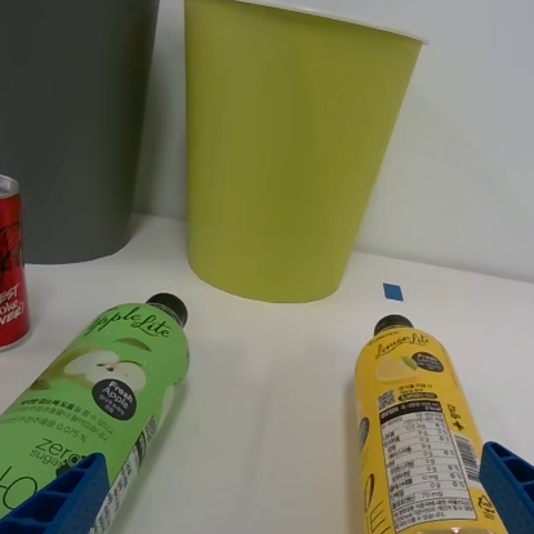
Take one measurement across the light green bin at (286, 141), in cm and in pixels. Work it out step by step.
Actual span ≈ 22.5 cm
Edges: (240, 294), (304, 12)
Span in pixels = √((304 - 240)² + (294 - 12)²) = 289 px
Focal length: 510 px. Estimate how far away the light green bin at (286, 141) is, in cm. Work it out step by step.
Distance from the camera = focal length × actual span / span in pixels = 510 × 22.5 / 289 = 39.7 cm
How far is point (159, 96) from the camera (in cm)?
52.3
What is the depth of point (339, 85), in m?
0.358
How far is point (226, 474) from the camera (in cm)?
27.2
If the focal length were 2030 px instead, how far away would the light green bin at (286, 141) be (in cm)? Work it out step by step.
Distance from the camera = focal length × actual span / span in pixels = 2030 × 22.5 / 289 = 158.0 cm
